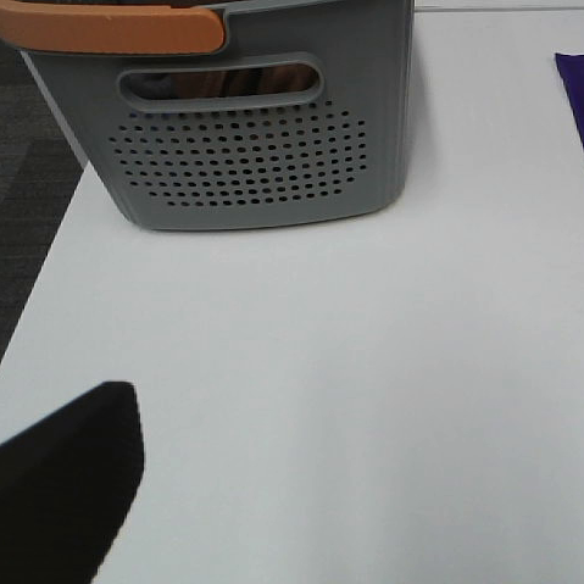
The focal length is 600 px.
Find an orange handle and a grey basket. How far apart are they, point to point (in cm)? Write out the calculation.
Orange handle: pixel (32, 26), depth ≈ 32.4 cm
Grey basket: pixel (265, 160), depth ≈ 41.4 cm
Gap across the image ≈ 12.0 cm
Depth gap = 41.4 − 32.4 = 9.0 cm
Distance = √(gap across the image² + depth gap²) = √(12.0² + 9.0²) = 15.0 cm
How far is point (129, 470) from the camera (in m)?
0.11
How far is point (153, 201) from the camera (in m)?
0.44
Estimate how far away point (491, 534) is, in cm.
33.5
